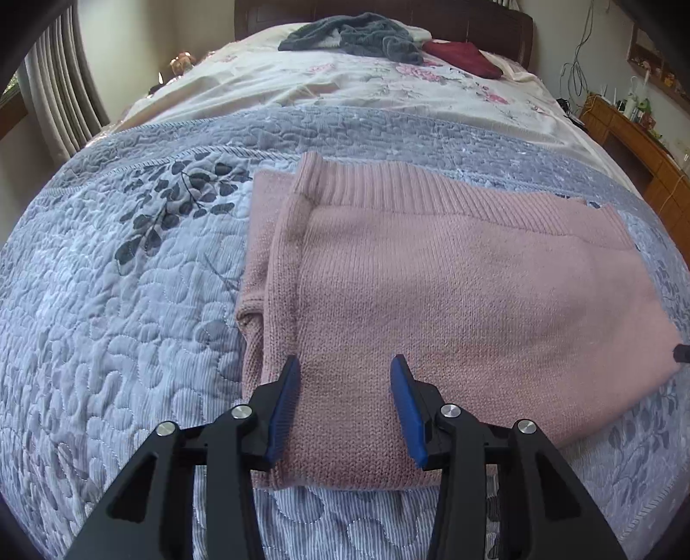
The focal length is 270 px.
Q1. Judging by depth only, is the point at (201, 343) nearer to the viewer than the point at (420, 420)? Reply YES or NO.
A1. NO.

Q2. Quick one: how much further out is the point at (170, 137) than the point at (495, 259)? Round it.
A2. My estimate is 0.15 metres.

Q3. Please tell me the depth of the point at (334, 266) as seen from the camera. Round it.
A3. The camera is 0.16 metres from the point at (334, 266).

Q4. Say whether the point at (433, 442) is located less than 0.04 metres from the camera that shot this. Reply YES or NO.
A4. NO.

Q5. Give me the depth of the point at (349, 356). Round it.
A5. It's roughly 0.13 metres from the lens.

